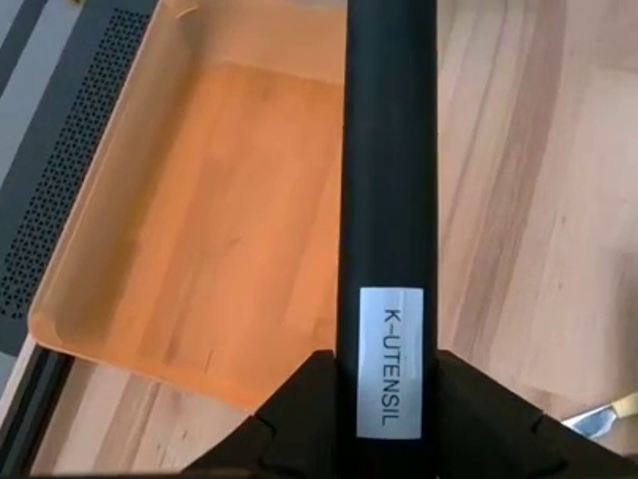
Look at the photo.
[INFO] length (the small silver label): 3 cm
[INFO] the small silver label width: 1 cm
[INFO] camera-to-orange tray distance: 36 cm
